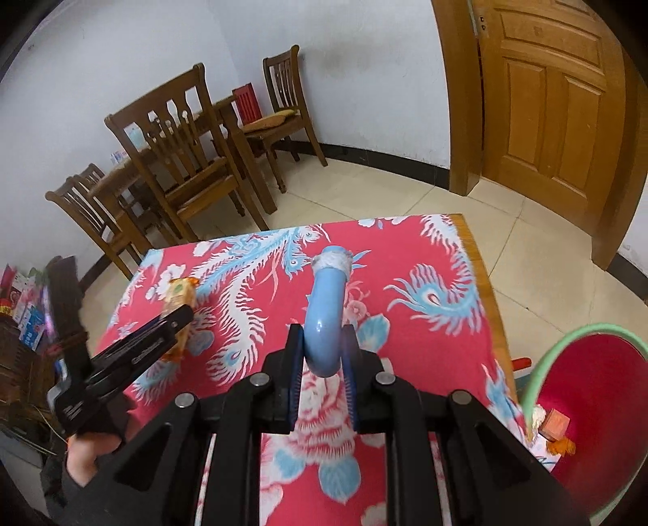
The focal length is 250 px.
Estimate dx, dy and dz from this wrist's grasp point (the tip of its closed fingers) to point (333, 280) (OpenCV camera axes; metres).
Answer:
(0.005, -0.030, 0.004)

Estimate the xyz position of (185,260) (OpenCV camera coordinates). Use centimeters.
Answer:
(-22.6, -1.3, 37.1)

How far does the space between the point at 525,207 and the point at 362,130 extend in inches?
41.94

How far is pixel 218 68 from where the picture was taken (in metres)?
1.69

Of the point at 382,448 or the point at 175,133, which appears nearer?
the point at 382,448

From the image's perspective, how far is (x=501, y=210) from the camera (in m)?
0.99

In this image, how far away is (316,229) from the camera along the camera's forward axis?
331 millimetres

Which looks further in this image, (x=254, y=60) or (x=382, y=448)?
(x=254, y=60)

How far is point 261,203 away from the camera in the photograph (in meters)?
1.40

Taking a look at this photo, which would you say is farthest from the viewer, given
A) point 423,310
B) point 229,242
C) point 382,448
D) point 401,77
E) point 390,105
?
point 390,105

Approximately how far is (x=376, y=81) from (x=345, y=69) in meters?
0.22

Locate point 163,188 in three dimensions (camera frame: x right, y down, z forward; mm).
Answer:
(-684, -346, 879)

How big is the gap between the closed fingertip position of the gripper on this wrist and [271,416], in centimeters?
6.7

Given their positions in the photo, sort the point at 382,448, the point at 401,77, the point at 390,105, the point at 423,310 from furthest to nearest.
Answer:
the point at 390,105 → the point at 401,77 → the point at 423,310 → the point at 382,448

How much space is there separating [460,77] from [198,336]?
4.022 feet

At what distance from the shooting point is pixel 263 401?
0.229 ft

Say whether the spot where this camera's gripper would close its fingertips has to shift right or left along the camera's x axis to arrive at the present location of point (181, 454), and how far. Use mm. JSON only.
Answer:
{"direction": "left", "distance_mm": 36}

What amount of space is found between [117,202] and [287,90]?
4.210 ft

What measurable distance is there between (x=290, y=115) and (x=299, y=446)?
176.1 centimetres

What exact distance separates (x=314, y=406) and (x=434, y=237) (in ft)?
0.72

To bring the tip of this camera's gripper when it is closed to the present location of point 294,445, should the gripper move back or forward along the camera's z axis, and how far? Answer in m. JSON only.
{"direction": "forward", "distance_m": 0.031}

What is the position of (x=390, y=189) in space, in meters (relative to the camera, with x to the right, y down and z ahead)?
(0.387, -0.441, 1.315)

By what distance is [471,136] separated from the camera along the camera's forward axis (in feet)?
3.04

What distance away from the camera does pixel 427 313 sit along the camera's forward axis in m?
0.21

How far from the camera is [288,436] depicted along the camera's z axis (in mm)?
166

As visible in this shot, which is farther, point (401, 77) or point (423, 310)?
point (401, 77)

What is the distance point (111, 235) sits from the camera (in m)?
1.18
